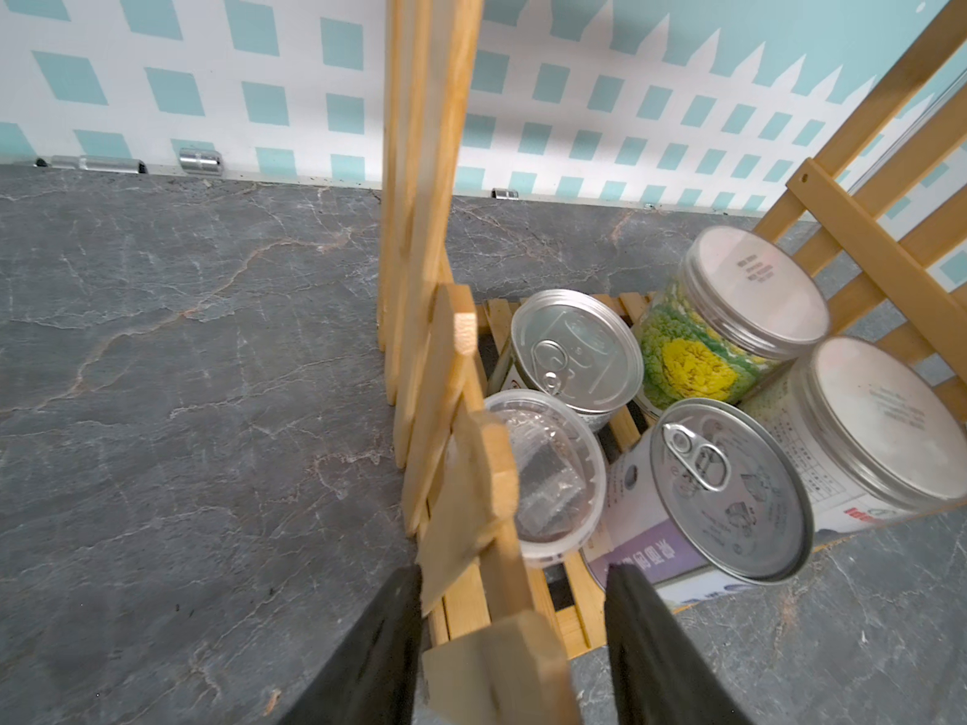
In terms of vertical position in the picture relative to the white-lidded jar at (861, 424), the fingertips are further down.
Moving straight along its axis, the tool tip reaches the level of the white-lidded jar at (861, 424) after 93 millimeters.
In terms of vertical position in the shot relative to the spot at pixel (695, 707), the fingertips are further up.
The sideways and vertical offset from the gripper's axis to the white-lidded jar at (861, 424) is 161 millimeters right and 23 millimeters down.
